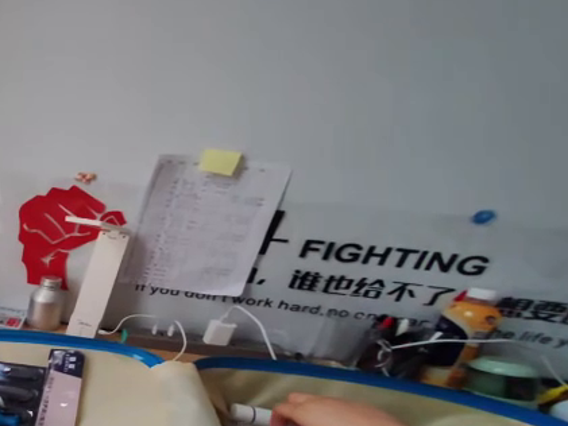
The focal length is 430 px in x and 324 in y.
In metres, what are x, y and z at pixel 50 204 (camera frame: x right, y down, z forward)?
(-0.360, -0.039, 0.700)

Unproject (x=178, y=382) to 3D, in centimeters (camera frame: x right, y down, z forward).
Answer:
(-8.5, 23.2, 44.6)

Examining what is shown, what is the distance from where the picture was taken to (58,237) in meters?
0.716

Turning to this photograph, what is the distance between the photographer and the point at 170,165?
2.405 feet

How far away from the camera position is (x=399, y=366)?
900 millimetres

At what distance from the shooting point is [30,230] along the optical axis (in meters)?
0.698

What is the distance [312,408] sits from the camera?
469mm

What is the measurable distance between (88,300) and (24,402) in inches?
12.93

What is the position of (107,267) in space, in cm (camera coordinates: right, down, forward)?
(-25.9, 11.1, 71.3)

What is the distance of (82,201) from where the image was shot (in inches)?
28.37

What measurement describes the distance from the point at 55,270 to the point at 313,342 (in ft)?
1.661

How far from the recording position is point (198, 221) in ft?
2.594

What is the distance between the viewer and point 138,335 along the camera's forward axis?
760 millimetres

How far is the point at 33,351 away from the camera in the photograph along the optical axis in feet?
1.477
